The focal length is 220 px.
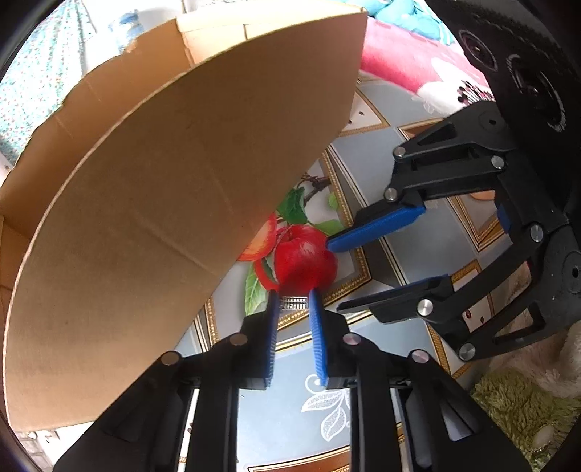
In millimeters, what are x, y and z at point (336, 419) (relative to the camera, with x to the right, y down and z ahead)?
(27, 107, 104)

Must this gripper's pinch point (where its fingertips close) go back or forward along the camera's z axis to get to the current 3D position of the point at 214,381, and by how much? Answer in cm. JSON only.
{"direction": "back", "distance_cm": 7.5}

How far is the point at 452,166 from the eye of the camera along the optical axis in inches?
2.71

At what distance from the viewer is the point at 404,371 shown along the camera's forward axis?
0.062 meters

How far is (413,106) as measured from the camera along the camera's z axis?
17.3cm

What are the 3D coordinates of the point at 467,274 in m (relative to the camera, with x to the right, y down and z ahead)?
(0.126, 0.022, 0.122)

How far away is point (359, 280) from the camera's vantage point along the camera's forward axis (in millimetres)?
139

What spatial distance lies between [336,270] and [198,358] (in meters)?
0.099

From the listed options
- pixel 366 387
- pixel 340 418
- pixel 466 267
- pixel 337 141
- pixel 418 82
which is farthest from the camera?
pixel 418 82

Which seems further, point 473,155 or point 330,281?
point 330,281

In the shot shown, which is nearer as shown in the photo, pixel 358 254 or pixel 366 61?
pixel 358 254

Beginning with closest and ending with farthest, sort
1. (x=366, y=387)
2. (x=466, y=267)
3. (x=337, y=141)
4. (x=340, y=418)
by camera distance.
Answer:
(x=366, y=387), (x=340, y=418), (x=466, y=267), (x=337, y=141)

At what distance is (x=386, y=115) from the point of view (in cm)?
17.0

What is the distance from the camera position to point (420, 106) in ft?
0.565

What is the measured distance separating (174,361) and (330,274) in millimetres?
103

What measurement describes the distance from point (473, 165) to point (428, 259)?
3.25 inches

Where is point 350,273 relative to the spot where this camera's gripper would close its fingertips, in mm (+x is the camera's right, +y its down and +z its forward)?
(39, -16, 11)

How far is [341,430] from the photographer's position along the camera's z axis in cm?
10.0

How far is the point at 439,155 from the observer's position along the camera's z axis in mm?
76

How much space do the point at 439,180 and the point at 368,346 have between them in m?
0.069

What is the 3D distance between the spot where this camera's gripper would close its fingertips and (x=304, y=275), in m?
0.019

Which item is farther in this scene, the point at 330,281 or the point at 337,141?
the point at 337,141

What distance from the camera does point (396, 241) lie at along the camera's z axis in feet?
0.452

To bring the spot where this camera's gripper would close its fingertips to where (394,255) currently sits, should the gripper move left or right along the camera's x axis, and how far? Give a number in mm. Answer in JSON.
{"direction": "right", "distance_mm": 68}

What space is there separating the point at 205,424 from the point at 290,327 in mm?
94

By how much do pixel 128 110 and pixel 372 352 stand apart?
27.3 centimetres

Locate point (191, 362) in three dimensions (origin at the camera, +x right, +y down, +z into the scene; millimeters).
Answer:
(-36, 43, 68)
